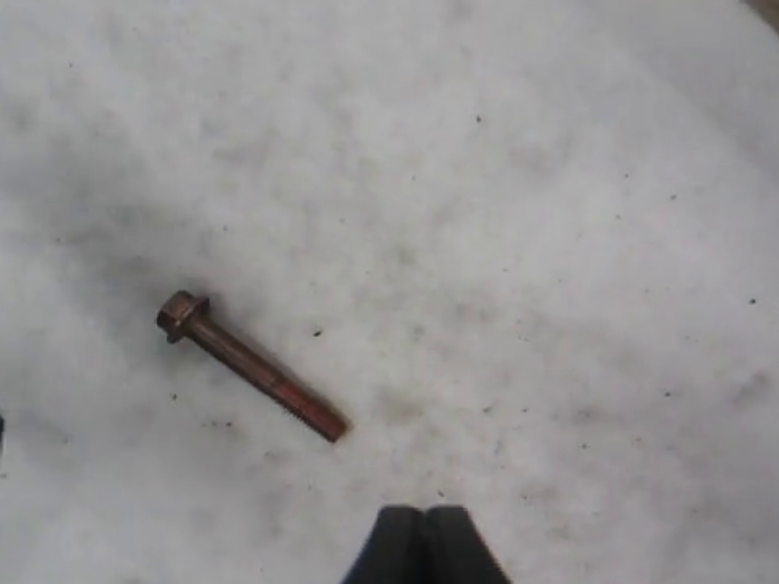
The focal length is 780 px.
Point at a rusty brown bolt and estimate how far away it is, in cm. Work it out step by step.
Pixel: (253, 365)
Endpoints: (163, 304), (345, 417)
Apparent size = sqrt((345 - 163)^2 + (417 - 304)^2) = 214 px
True size ≈ 7.4 cm
Distance from the camera = focal length * true size / apparent size = 780 * 7.4 / 214 = 27.0 cm
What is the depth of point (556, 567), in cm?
27.5
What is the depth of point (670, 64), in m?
0.23
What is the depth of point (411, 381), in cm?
26.9
